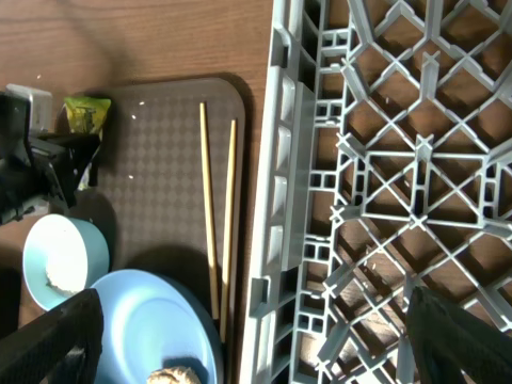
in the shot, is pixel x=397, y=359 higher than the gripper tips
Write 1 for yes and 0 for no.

0

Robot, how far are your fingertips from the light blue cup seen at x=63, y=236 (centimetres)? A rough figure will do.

Around 43 cm

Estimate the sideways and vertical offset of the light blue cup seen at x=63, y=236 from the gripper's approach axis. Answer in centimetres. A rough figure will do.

Left 25 cm and down 17 cm

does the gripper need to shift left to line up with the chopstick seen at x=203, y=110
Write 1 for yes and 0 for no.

1

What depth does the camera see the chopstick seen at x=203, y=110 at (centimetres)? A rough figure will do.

Around 39 cm

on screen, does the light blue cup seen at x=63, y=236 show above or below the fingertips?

Above

